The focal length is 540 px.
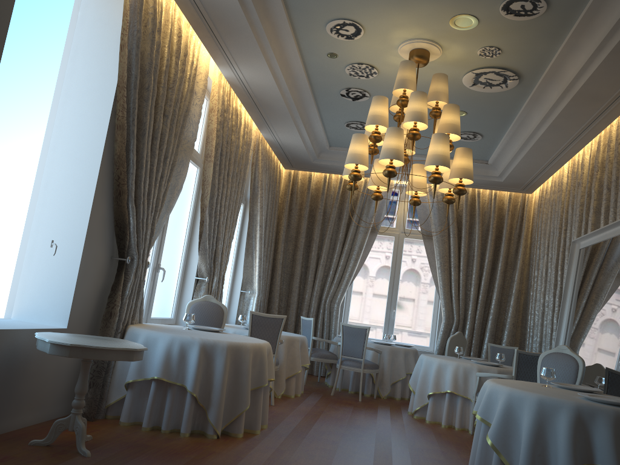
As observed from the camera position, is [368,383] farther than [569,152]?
Yes

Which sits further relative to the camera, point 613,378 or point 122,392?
point 613,378

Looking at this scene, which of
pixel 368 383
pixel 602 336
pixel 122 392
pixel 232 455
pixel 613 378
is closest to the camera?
pixel 232 455

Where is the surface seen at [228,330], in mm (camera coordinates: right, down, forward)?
(-1124, 1349, 7408)

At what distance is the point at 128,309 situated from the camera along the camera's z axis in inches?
201

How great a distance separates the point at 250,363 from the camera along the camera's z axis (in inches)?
196

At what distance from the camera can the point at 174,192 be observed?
6.11 m

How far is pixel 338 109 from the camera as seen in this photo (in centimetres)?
827

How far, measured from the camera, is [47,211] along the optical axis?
4.80 metres

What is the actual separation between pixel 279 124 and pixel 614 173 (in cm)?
478

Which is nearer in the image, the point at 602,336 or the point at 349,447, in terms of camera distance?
the point at 349,447

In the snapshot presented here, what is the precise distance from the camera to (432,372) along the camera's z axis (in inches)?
281

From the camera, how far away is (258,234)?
9.52 m

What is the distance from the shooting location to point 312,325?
29.4ft

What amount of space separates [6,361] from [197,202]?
4022 mm

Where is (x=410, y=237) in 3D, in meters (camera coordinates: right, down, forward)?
(2.08, 0.11, 11.09)

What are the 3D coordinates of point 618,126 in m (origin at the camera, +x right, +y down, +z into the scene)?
(3.89, -1.33, 6.77)

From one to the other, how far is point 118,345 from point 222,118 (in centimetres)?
421

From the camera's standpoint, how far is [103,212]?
4940 mm

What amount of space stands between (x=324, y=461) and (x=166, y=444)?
1.29 metres

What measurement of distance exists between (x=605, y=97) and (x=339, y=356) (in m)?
5.49

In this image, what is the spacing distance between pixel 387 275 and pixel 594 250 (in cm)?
1101

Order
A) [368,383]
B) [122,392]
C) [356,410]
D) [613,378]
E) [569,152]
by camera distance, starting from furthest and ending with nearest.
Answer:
1. [368,383]
2. [569,152]
3. [356,410]
4. [613,378]
5. [122,392]
